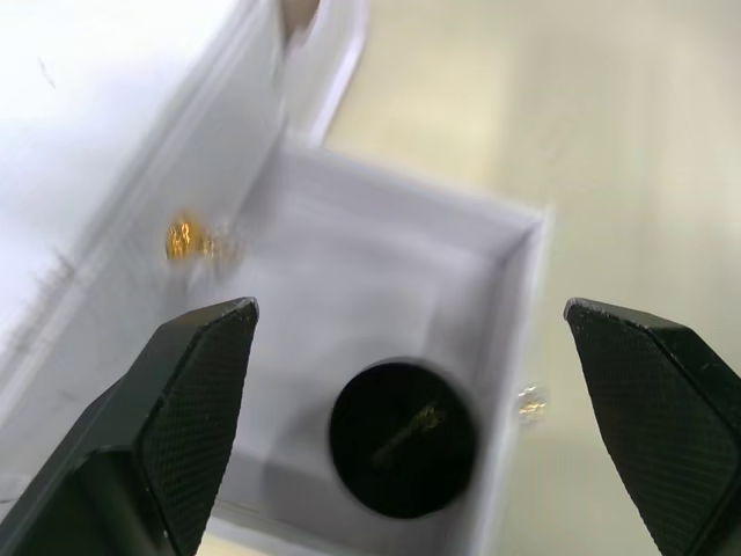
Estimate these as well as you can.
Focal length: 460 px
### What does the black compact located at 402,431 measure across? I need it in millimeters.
46 millimeters

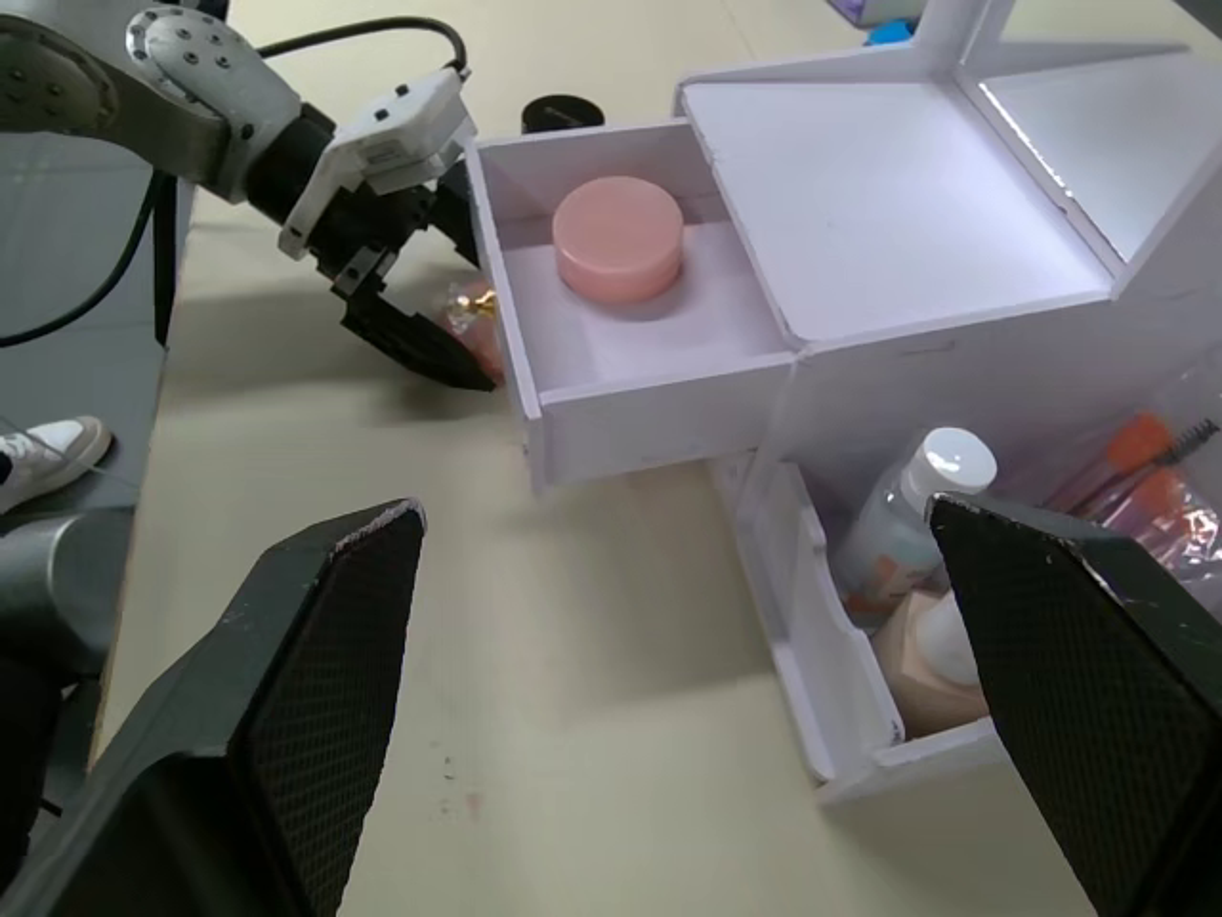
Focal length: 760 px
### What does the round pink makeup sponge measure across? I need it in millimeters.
49 millimeters

